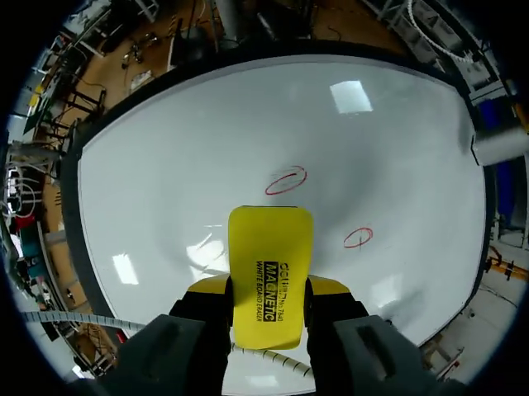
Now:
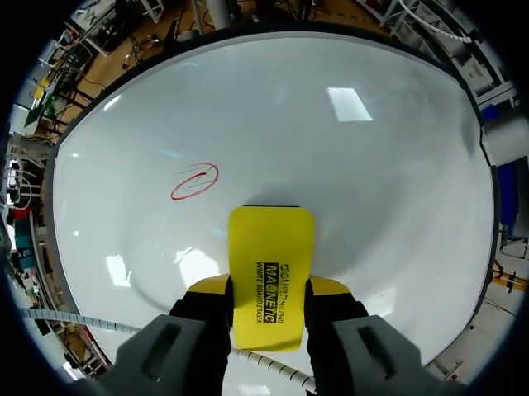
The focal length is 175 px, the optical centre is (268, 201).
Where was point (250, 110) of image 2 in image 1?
[322, 128]
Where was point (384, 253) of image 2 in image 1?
[405, 227]
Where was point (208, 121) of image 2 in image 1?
[292, 133]
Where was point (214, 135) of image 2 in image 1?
[299, 145]
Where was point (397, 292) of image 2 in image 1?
[414, 255]
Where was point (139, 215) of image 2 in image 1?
[228, 209]
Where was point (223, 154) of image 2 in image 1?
[308, 160]
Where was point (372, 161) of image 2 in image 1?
[397, 166]
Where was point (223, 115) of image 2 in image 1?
[303, 129]
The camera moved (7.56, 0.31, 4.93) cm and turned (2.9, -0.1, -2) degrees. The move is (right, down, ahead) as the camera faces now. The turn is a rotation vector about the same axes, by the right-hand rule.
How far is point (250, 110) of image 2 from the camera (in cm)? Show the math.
Match in image 1: (322, 128)
Lens distortion: too large to triangulate
Depth by eye: about 12.4 cm
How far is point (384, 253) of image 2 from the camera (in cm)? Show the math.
Match in image 1: (405, 227)
Lens distortion: too large to triangulate
Depth by eye: about 11.9 cm
